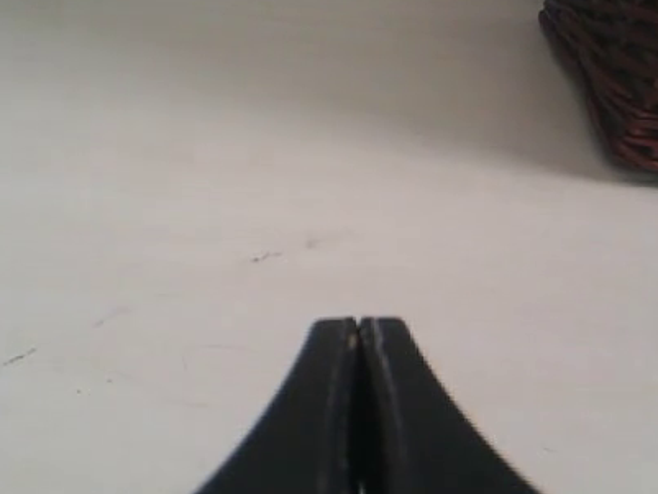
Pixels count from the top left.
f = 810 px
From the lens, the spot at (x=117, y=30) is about 21.3 inches away.
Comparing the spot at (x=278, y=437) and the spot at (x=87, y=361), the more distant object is the spot at (x=87, y=361).
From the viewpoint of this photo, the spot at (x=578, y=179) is 17.8 inches away.
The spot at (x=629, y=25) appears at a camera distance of 17.7 inches.
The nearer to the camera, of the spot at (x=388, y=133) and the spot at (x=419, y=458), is the spot at (x=419, y=458).
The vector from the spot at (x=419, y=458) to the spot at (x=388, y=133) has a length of 15.8 inches.
